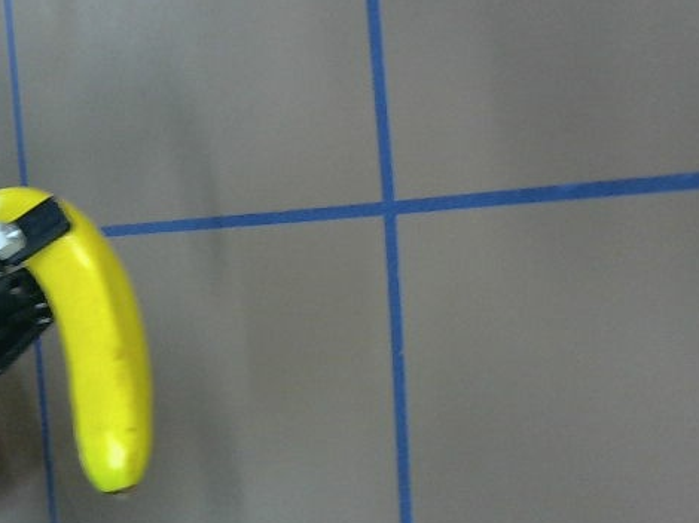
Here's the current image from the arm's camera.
Work out how far the surface at x=643, y=11 is from the camera's viewpoint. Give it in m. A rough figure will do. Answer in a sentence.
The estimated depth of the surface at x=643, y=11 from the camera is 0.40 m.

Work out how far the surface at x=211, y=234 is from the camera's viewpoint. Give it in m. A rough figure will do. Answer in a sentence.
From the lens, the surface at x=211, y=234 is about 0.57 m away.

Which one is closer to the lens, the surface at x=371, y=171 or the surface at x=610, y=315, in this image? Answer in a sentence.
Out of the surface at x=371, y=171 and the surface at x=610, y=315, closest to the camera is the surface at x=610, y=315.

how far apart the surface at x=344, y=121 and the surface at x=643, y=11
Give it in m. A rough figure will do. Answer in a sentence.
The segment joining the surface at x=344, y=121 and the surface at x=643, y=11 has a length of 0.21 m.

